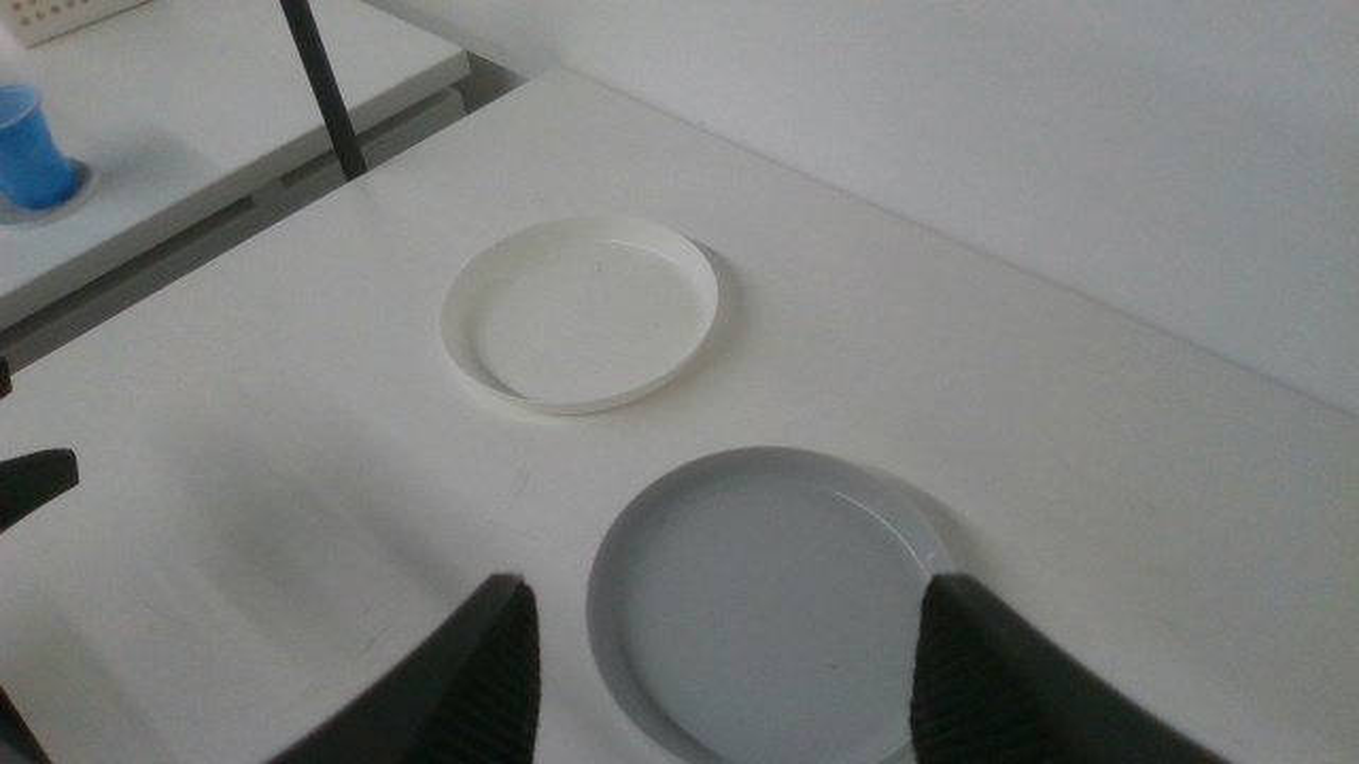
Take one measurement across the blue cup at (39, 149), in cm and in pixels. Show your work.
Real span ≈ 9.3 cm
Edge pixels: (39, 92), (39, 209)
Span in pixels = 209 - 92 = 117 px
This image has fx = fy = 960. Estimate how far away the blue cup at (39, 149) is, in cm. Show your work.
Depth = focal length * real span / span in pixels = 960 * 9.3 / 117 = 76.3 cm
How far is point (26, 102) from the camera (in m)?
0.769
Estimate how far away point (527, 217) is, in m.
0.745
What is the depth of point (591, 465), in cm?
56.5
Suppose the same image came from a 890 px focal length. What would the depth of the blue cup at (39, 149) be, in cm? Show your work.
Depth = focal length * real span / span in pixels = 890 * 9.3 / 117 = 70.7 cm
